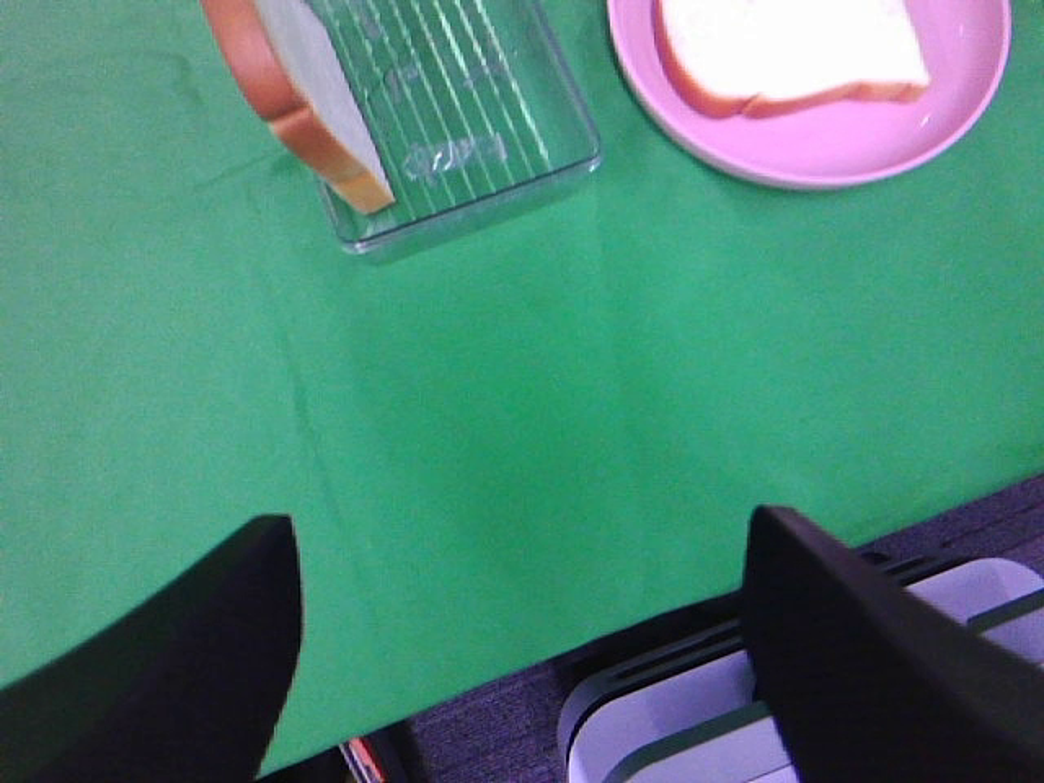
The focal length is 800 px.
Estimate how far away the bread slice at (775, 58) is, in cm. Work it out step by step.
True size ≈ 13.3 cm
Edge pixels: (661, 58), (922, 58)
Apparent size = 922 − 661 = 261 px
Distance = focal length × true size / apparent size = 800 × 13.3 / 261 = 40.8 cm
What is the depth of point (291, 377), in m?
0.40
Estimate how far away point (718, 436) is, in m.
0.41
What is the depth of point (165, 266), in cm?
41.2
